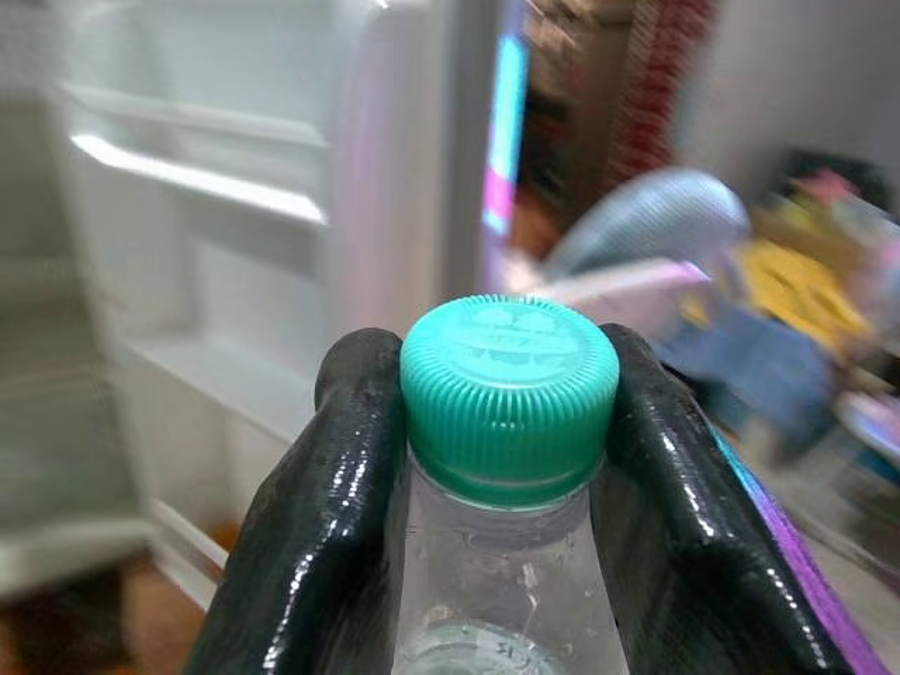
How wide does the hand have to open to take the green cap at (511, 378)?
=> Around 2.7 cm
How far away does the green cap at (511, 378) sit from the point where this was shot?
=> Around 7.2 cm
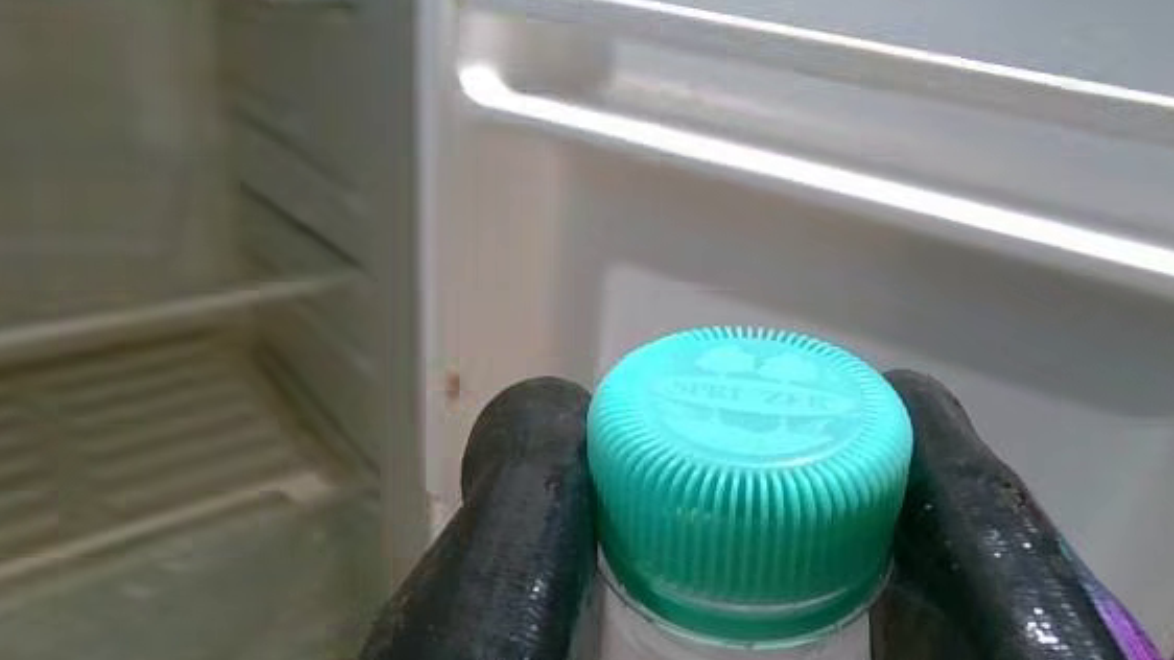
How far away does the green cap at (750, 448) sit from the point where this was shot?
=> Around 7.2 cm
